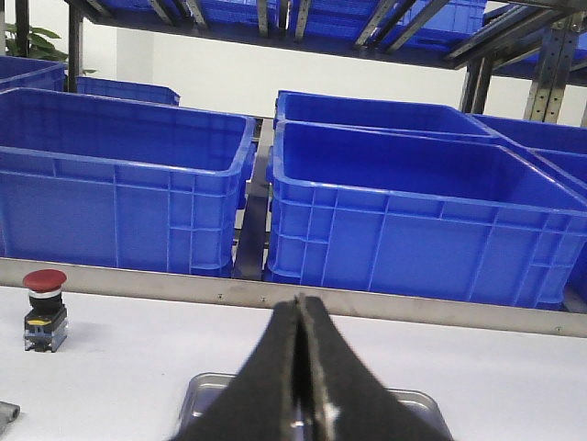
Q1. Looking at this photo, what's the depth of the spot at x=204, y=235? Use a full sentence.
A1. The estimated depth of the spot at x=204, y=235 from the camera is 57.2 cm.

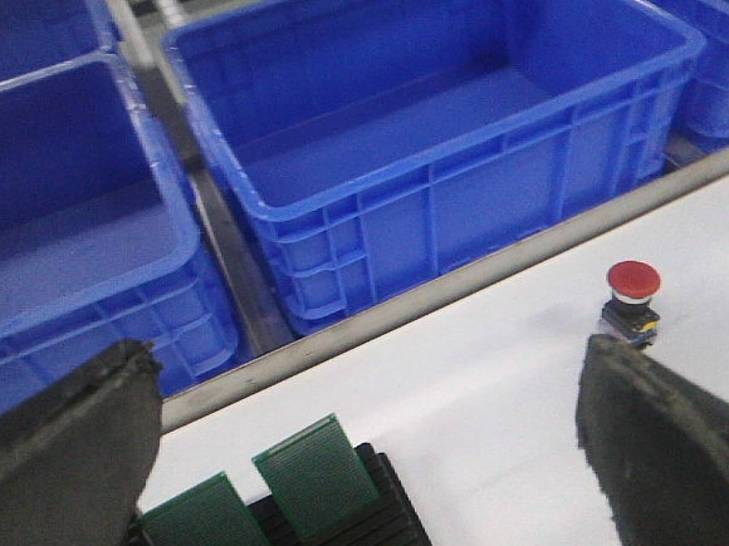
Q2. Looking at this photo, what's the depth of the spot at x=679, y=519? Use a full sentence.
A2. The estimated depth of the spot at x=679, y=519 from the camera is 8.1 cm.

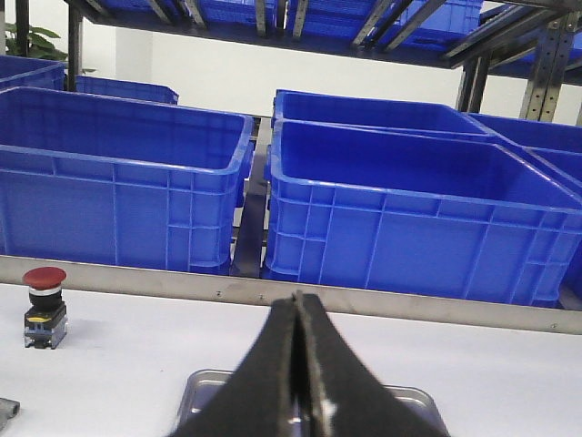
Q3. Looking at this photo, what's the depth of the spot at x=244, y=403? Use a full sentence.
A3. The estimated depth of the spot at x=244, y=403 from the camera is 7.0 cm.

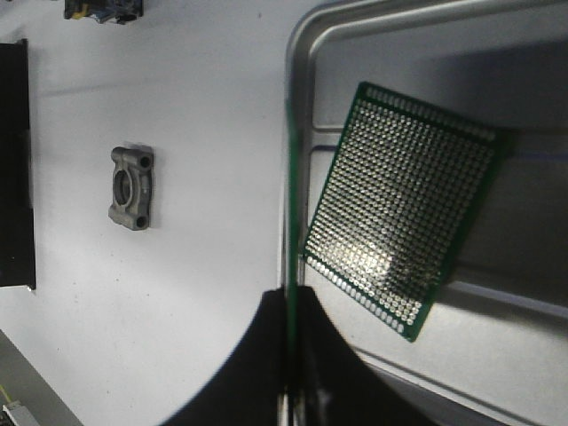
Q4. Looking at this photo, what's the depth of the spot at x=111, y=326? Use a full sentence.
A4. The estimated depth of the spot at x=111, y=326 from the camera is 35.5 cm.

